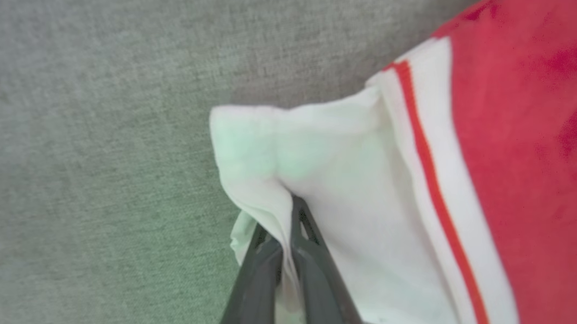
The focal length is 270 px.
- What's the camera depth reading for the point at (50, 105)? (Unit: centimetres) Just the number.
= 8.8
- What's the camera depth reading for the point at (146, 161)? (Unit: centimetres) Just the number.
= 9.2
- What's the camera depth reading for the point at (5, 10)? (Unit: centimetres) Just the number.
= 8.4
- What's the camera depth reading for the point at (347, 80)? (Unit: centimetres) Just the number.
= 8.8
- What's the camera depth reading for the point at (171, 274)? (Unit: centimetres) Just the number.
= 10.1
